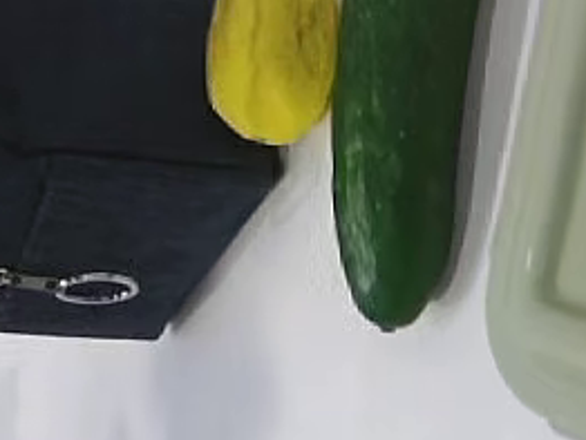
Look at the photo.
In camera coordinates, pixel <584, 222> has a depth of 0.216m.
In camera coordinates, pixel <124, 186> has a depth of 0.419m.
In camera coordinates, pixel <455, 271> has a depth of 0.346m.
